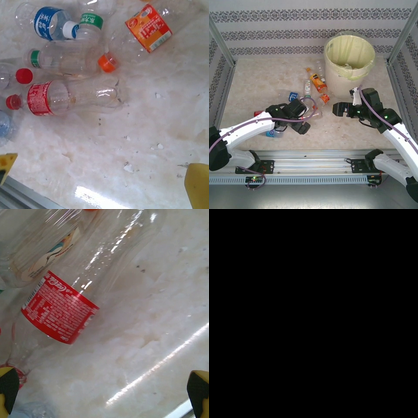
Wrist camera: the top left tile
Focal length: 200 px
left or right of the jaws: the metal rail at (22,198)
Pretty sure it's left.
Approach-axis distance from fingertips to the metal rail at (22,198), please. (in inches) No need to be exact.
8 inches along the approach axis.
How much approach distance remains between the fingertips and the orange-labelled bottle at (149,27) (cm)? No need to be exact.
Something like 22 centimetres.
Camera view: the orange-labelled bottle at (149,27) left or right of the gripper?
I'd say right.
